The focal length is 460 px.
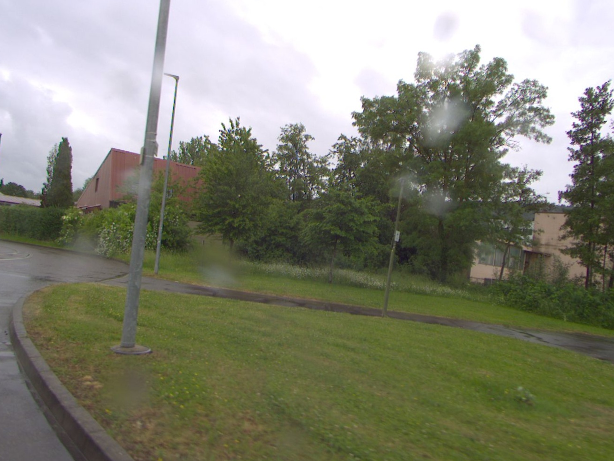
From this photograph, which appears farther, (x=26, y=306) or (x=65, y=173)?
(x=65, y=173)

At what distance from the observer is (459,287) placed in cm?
3042

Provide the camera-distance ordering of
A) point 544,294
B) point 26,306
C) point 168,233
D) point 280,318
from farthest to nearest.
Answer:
point 168,233 > point 544,294 > point 280,318 > point 26,306

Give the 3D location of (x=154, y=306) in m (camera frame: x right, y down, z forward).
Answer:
(-3.20, 1.53, 9.57)

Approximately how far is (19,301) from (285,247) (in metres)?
22.1

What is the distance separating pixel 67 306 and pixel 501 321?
1565cm

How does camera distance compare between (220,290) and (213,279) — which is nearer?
(220,290)

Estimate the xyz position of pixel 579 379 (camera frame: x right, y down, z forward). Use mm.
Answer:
(4747, 2508, 8074)

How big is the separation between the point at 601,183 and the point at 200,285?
2212 cm

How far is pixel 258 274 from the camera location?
23702 mm

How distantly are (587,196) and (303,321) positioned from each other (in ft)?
70.1

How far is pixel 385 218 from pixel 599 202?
18344 mm

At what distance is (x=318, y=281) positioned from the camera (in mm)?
24193

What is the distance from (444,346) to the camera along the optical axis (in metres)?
9.49

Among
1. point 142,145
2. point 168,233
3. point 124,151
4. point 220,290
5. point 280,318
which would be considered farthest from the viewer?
point 124,151

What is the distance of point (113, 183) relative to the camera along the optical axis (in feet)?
122

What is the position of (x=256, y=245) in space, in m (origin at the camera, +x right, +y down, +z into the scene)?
(-3.34, 0.96, 30.37)

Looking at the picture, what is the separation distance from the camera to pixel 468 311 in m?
19.7

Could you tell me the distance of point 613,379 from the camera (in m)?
8.60

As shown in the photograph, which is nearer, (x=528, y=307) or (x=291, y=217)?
(x=528, y=307)

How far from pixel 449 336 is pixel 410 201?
1560 cm

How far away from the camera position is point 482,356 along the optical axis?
8.93 meters

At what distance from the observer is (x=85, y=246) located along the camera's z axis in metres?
29.4
